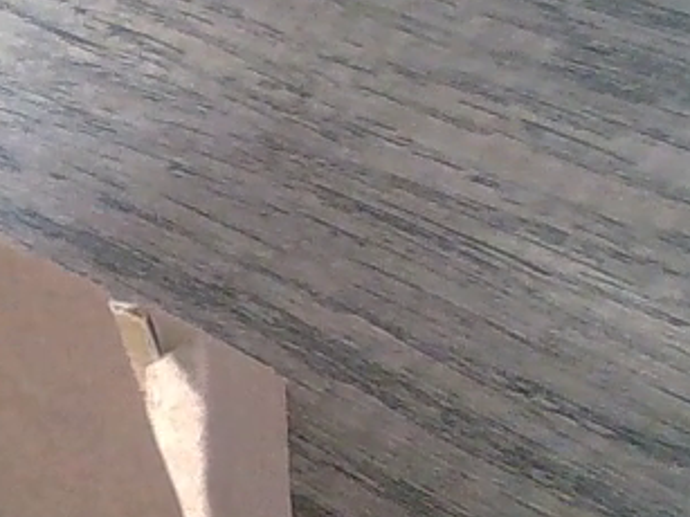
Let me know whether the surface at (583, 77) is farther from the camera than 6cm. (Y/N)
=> Y
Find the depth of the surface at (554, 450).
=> 12.7cm
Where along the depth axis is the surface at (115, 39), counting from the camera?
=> 15.2cm
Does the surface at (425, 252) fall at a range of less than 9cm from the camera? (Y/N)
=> N
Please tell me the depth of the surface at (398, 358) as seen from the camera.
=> 13.3cm
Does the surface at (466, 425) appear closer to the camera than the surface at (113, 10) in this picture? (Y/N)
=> Y
